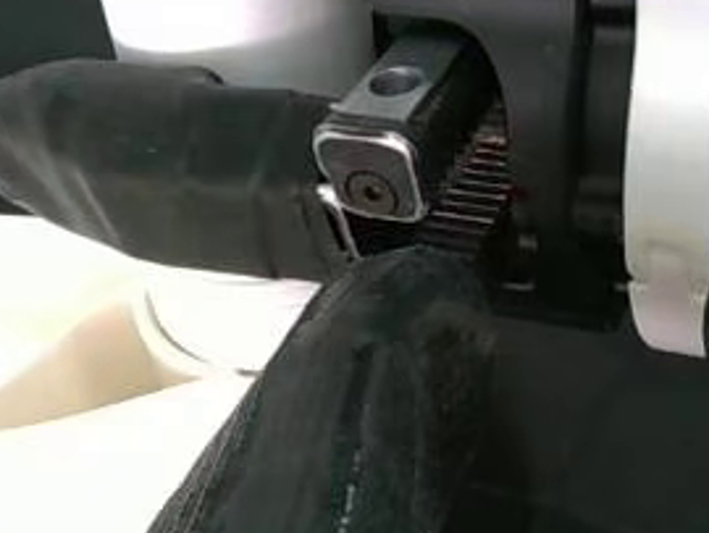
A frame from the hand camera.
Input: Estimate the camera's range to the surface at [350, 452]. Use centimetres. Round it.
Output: 7
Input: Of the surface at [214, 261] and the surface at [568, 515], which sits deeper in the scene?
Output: surface at [568, 515]
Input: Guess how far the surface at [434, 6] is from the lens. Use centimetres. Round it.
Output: 11
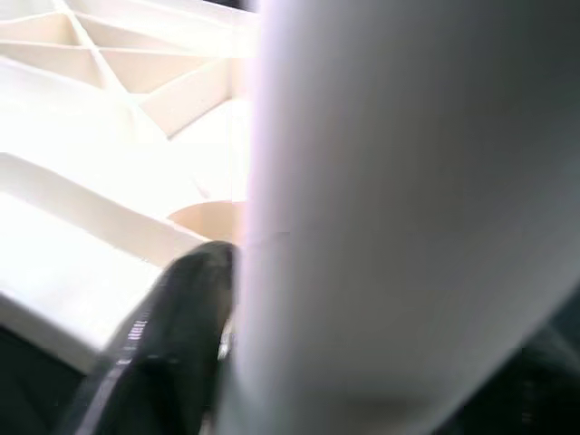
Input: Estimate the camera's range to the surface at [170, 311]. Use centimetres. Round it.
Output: 6
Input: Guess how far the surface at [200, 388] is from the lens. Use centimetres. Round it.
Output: 6
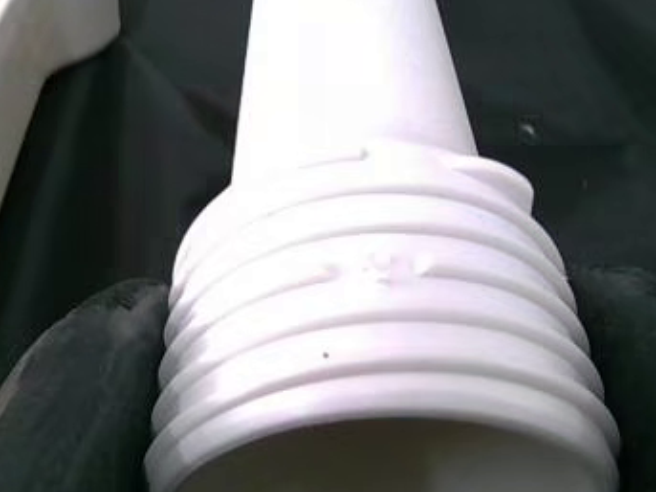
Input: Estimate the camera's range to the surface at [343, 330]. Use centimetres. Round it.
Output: 7
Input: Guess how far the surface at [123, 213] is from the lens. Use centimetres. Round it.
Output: 19
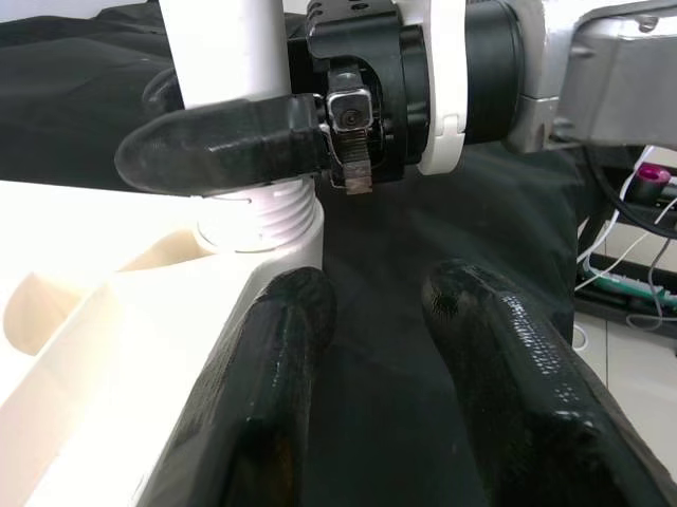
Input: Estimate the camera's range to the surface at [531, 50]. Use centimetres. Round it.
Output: 12
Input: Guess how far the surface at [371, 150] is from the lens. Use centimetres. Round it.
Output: 13
